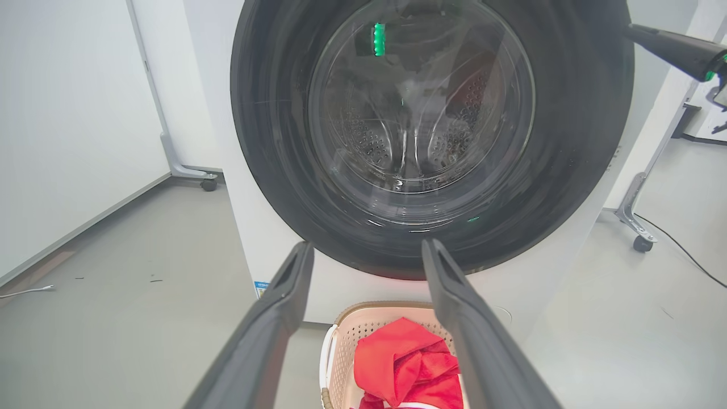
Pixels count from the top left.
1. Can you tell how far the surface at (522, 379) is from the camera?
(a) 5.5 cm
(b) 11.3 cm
a
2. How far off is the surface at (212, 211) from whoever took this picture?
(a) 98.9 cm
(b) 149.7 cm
a
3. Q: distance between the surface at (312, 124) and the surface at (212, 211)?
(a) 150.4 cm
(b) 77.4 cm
b
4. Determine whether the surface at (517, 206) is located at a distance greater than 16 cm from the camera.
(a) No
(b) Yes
b
